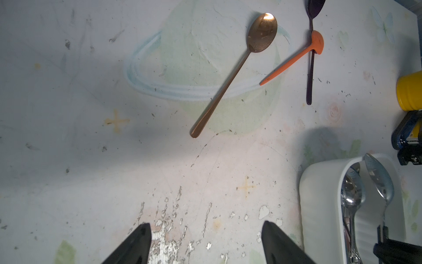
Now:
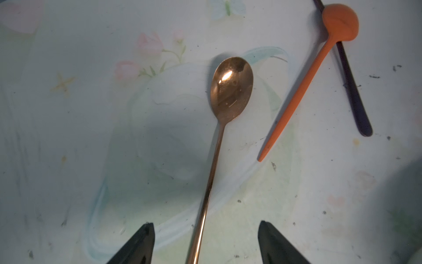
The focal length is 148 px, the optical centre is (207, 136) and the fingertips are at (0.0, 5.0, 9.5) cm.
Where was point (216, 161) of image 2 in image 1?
[238, 70]
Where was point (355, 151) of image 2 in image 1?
[301, 109]
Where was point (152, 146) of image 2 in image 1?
[203, 34]
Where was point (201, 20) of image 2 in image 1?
out of view
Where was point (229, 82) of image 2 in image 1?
[268, 23]
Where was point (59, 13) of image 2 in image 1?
out of view
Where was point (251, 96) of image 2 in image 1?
[271, 44]
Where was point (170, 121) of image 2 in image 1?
[219, 27]
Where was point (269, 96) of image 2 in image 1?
[276, 55]
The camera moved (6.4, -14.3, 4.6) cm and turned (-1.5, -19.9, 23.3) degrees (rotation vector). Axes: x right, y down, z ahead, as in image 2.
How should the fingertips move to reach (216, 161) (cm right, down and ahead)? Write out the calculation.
Match in image 1: (238, 70)
Lens distortion: small
With the camera's turn undone = (238, 70) rotated by (1.5, 19.9, -23.3) degrees = (262, 39)
Shift in y = 39 - 161 = -122 px
Pixels from centre = 39 - 136 = -97 px
Depth = (focal length * move down - pixels from centre * move ahead) / shift = (148 * (-14.3) - (-97) * 4.6) / (-122) = (-2116.4 - (-446.2)) / (-122) = -1670.2 / (-122) = 13.7 cm
Right of the camera ≈ 0.8 cm
Down from the camera ≈ 2.1 cm
Offset = (right, down, depth) - fingertips = (0.8, 2.1, 13.7) - (0.0, 5.0, 9.5) = (0.8, -2.9, 4.2) cm
Between the fingers? no
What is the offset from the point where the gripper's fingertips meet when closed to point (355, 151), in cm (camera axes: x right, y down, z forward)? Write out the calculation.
Match in image 1: (301, 109)
Lens distortion: small
With the camera's turn undone = (301, 109) rotated by (1.5, 19.9, -23.3) degrees = (368, 34)
Shift in y = 34 - 151 = -117 px
Pixels from centre = 34 - 136 = -102 px
Depth = (focal length * move down - pixels from centre * move ahead) / shift = (148 * (-14.3) - (-102) * 4.6) / (-117) = (-2116.4 - (-469.2)) / (-117) = -1647.2 / (-117) = 14.1 cm
Right of the camera = (x - centre x) * depth / focal length = (355 - 207) * 14.1 / 148 = 14.1 cm
Down from the camera = (y - centre y) * depth / focal length = (151 - 136) * 14.1 / 148 = 1.4 cm
Offset = (right, down, depth) - fingertips = (14.1, 1.4, 14.1) - (0.0, 5.0, 9.5) = (14.1, -3.6, 4.6) cm
Between the fingers? no
